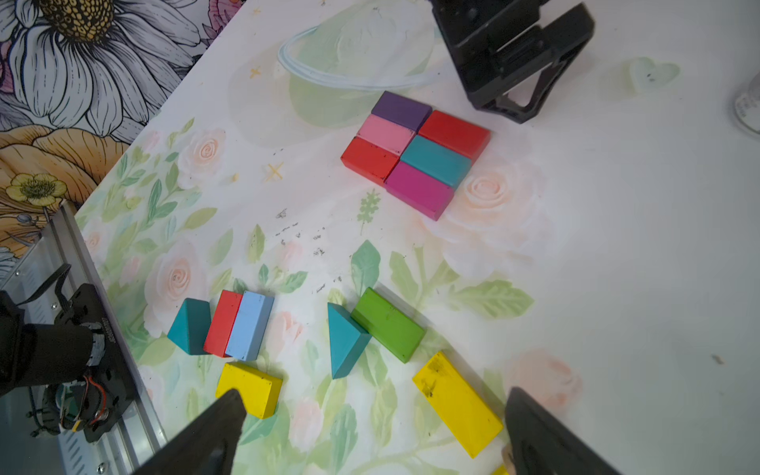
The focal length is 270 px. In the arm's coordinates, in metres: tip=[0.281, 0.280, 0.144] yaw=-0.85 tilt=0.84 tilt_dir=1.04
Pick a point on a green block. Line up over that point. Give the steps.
Green block: at (386, 323)
Where the gripper would land: (426, 370)
Offset right in the image: about -0.030 m
Offset up in the image: about 0.032 m
Image right, in the arm's axes = (cos(yaw), sin(yaw)) = (cos(-0.85), sin(-0.85)) = (0.660, -0.751)
Image up, in the arm's axes = (-sin(yaw), cos(yaw)) = (0.751, 0.660)
Move = offset right * image right + offset up * image up = -0.030 * (0.660, -0.751) + 0.032 * (0.751, 0.660) = (0.004, 0.044) m
Goal = tip + move = (0.281, 0.280) + (0.004, 0.044) = (0.285, 0.324) m
Distance to move = sqrt(0.004^2 + 0.044^2) = 0.044 m
Lined up before moving (within 0.02 m)? 0.044 >= 0.02, so no
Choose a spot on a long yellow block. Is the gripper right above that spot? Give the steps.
Long yellow block: at (468, 416)
Where the gripper would land: (426, 370)
Offset right in the image: about 0.028 m
Offset up in the image: about -0.027 m
Image right, in the arm's axes = (cos(yaw), sin(yaw)) = (cos(-0.85), sin(-0.85)) = (0.660, -0.751)
Image up, in the arm's axes = (-sin(yaw), cos(yaw)) = (0.751, 0.660)
Move = offset right * image right + offset up * image up = 0.028 * (0.660, -0.751) + (-0.027) * (0.751, 0.660) = (-0.002, -0.039) m
Goal = tip + move = (0.281, 0.280) + (-0.002, -0.039) = (0.279, 0.241) m
Distance to move = sqrt((-0.002)^2 + (-0.039)^2) = 0.039 m
Lined up (within 0.02 m)? 0.039 >= 0.02, so no
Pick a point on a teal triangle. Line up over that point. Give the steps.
Teal triangle: at (349, 337)
Where the gripper would land: (426, 370)
Offset right in the image: about -0.057 m
Offset up in the image: about 0.022 m
Image right, in the arm's axes = (cos(yaw), sin(yaw)) = (cos(-0.85), sin(-0.85)) = (0.660, -0.751)
Image up, in the arm's axes = (-sin(yaw), cos(yaw)) = (0.751, 0.660)
Move = offset right * image right + offset up * image up = -0.057 * (0.660, -0.751) + 0.022 * (0.751, 0.660) = (-0.021, 0.057) m
Goal = tip + move = (0.281, 0.280) + (-0.021, 0.057) = (0.260, 0.337) m
Distance to move = sqrt((-0.021)^2 + 0.057^2) = 0.061 m
Lined up before moving (within 0.02 m)? 0.061 >= 0.02, so no
